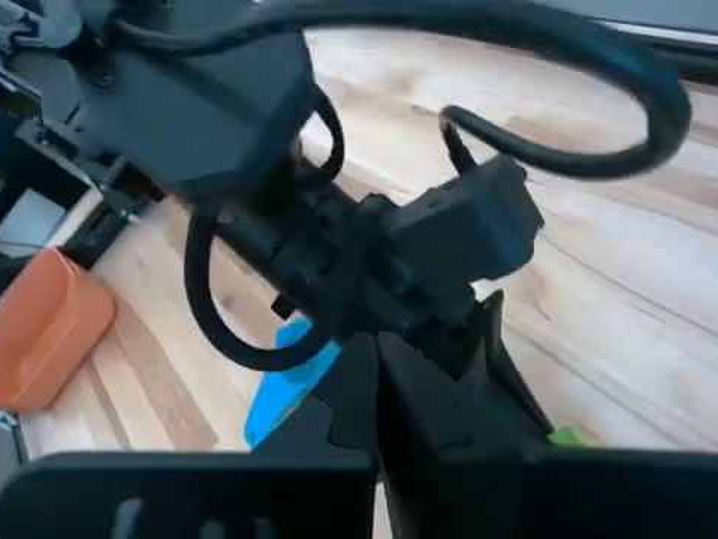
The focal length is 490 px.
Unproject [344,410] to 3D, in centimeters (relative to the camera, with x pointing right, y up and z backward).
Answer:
(-0.2, -2.0, -7.0)

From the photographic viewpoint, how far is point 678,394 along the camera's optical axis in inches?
12.38

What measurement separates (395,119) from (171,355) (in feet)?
1.22

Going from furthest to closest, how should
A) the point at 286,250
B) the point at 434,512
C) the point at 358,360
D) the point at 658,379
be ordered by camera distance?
the point at 658,379
the point at 286,250
the point at 358,360
the point at 434,512

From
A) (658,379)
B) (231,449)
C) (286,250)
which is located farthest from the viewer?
(231,449)

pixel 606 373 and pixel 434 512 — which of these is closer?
pixel 434 512

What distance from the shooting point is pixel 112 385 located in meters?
0.57

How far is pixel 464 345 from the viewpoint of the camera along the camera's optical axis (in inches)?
8.53

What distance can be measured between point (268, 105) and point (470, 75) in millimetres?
436

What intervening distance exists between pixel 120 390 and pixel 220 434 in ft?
0.59

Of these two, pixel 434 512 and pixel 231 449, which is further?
pixel 231 449

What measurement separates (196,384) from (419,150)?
1.123 ft

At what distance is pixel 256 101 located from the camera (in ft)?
0.47

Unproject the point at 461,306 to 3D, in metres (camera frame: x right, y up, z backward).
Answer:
(0.045, -0.016, -0.220)

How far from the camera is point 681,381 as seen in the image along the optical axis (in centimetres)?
31.7

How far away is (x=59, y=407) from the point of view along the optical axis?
60.3cm

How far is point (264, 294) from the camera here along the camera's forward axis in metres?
0.52

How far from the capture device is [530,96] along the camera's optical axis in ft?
1.56

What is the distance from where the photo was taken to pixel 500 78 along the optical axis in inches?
19.76

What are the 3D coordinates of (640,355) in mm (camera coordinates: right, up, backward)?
(186, -57, -334)

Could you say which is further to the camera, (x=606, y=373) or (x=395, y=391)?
(x=606, y=373)

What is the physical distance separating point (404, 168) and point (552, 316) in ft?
0.72

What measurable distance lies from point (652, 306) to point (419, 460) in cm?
33.2
